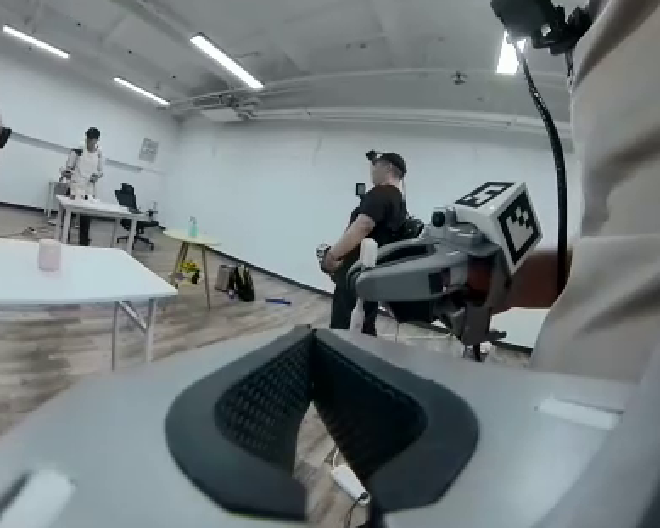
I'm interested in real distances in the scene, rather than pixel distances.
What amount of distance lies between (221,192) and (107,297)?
4.634 metres

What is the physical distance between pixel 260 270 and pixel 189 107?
3.892 meters

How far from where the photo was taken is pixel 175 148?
5.375 m

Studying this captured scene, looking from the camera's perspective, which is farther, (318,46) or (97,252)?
(318,46)

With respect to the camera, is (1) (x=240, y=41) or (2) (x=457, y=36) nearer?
(2) (x=457, y=36)

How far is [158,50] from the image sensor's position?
9.080 ft

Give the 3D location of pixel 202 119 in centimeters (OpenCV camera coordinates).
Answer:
(-304.8, -334.3, 498.6)

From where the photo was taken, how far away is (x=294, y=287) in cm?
407.5

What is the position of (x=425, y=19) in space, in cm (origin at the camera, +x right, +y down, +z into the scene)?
(121.0, -277.4, 206.5)

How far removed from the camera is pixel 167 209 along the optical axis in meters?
5.465

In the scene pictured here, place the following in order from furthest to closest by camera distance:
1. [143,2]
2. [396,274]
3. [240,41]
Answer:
[240,41], [143,2], [396,274]

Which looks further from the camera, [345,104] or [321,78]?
[345,104]

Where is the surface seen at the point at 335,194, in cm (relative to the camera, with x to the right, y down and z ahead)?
(8.7, -107.3, 386.4)

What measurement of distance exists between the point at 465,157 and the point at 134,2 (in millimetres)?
5035

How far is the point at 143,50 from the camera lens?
272.0 centimetres

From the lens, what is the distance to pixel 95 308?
173.8 cm

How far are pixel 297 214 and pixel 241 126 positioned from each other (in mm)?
2390

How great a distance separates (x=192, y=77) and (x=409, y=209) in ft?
15.521

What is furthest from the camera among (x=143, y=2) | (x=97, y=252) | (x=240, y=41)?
(x=240, y=41)

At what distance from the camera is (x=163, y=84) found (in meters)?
3.739

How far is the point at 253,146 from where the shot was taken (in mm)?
4419

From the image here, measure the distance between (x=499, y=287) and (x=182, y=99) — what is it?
5949mm

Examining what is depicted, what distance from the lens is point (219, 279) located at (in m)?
3.099
